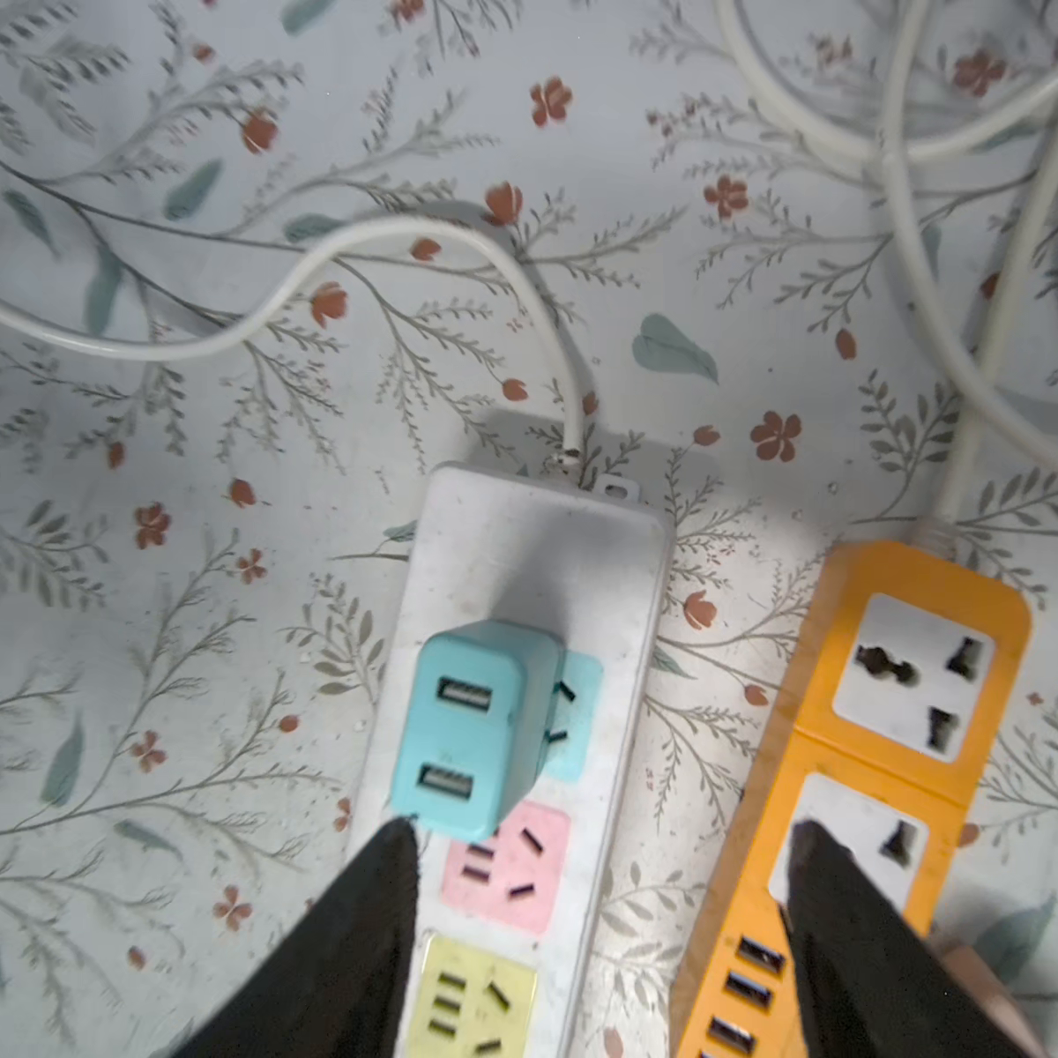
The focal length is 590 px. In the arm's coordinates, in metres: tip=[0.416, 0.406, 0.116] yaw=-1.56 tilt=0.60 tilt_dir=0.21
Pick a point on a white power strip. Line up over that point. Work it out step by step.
White power strip: pixel (543, 556)
Where the gripper would land: (653, 723)
Error right in the picture ≈ -0.030 m
Error up in the picture ≈ 0.049 m
Picture right, in the arm's axes = (cos(yaw), sin(yaw)) = (cos(-1.56), sin(-1.56)) = (0.011, -1.000)
Picture up, in the arm's axes = (-sin(yaw), cos(yaw)) = (1.000, 0.011)
Move = error right × picture right + error up × picture up = -0.030 × (0.011, -1.000) + 0.049 × (1.000, 0.011) = (0.049, 0.031) m
Goal = tip + move = (0.416, 0.406) + (0.049, 0.031) = (0.465, 0.437) m
Length of the move = √(0.049² + 0.031²) = 0.058 m
Lined up before moving (within 0.02 m)? 0.058 ≥ 0.02, so no
